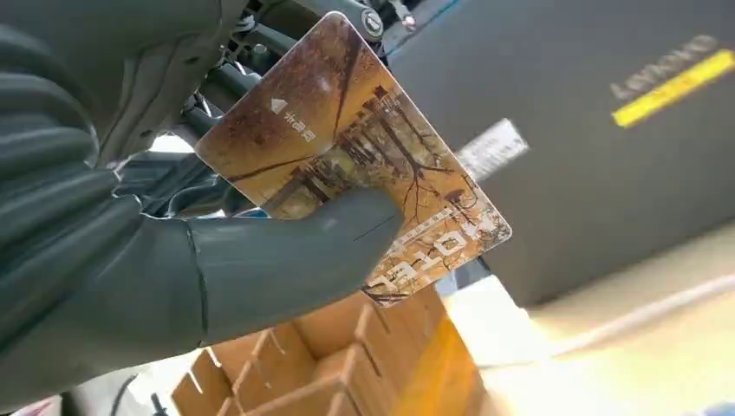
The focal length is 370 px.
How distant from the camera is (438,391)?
0.222 metres

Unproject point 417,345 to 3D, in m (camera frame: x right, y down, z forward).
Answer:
(0.024, 0.078, 0.223)

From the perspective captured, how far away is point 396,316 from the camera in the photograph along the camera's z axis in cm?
21.8

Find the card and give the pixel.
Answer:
(351, 156)

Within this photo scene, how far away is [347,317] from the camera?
0.267 m

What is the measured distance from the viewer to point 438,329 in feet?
0.835

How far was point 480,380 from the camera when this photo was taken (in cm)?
28.0

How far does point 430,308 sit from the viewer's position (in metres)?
0.258

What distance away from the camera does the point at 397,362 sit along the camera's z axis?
0.200m

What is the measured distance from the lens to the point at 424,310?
250 mm
